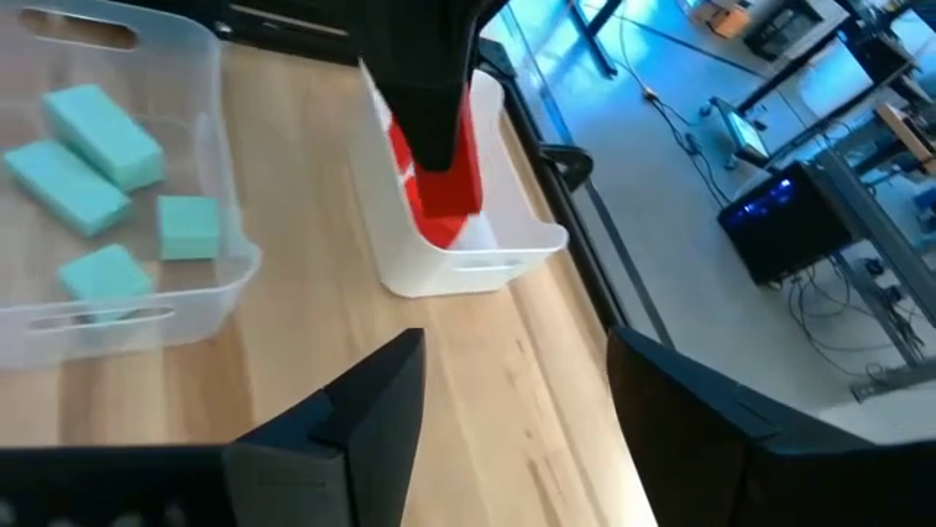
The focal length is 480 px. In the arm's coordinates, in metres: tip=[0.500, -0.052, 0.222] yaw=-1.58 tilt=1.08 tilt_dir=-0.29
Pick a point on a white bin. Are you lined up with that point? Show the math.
White bin: at (490, 261)
Spot straight below the gripper: (311, 510)
Offset right in the picture ≈ 0.083 m
Offset up in the picture ≈ 0.164 m
Picture right, in the arm's axes = (cos(yaw), sin(yaw)) = (cos(-1.58), sin(-1.58)) = (-0.009, -1.000)
Picture up, in the arm's axes = (-sin(yaw), cos(yaw)) = (1.000, -0.009)
Move = offset right · picture right + offset up · picture up = 0.083 · (-0.009, -1.000) + 0.164 · (1.000, -0.009) = (0.163, -0.084) m
New position = tip + move = (0.500, -0.052) + (0.163, -0.084) = (0.663, -0.136) m
Distance to move = √(0.163² + (-0.084)²) = 0.183 m
Lined up (within 0.02 m)? 0.183 ≥ 0.02, so no
